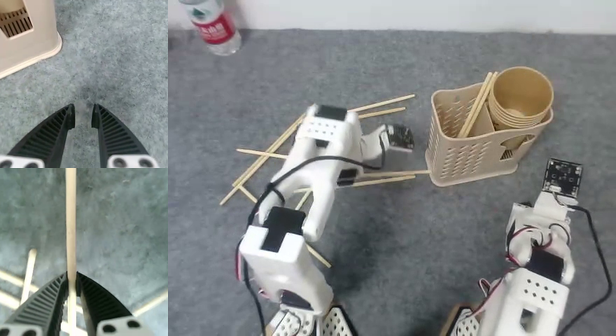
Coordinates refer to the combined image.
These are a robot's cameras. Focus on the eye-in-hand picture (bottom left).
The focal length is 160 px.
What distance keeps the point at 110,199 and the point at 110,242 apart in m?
0.043

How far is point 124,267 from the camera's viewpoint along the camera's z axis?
0.580 feet

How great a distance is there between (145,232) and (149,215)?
18 millimetres

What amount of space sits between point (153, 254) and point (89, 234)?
0.244 feet

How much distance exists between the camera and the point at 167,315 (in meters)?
0.210

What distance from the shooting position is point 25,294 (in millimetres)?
181

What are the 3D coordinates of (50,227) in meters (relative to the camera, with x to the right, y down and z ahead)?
(-0.033, -0.024, 0.157)

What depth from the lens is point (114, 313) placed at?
0.281 ft

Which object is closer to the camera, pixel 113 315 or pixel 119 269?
pixel 113 315

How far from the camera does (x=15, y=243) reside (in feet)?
0.532

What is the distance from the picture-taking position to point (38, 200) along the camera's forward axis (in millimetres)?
146

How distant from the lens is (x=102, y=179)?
5.51 inches

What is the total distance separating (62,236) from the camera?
0.532 ft

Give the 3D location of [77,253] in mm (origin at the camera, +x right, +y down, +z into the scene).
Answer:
(-7, 1, 168)

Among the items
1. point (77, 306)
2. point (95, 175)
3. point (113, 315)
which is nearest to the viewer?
point (113, 315)

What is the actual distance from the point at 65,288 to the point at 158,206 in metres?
0.114
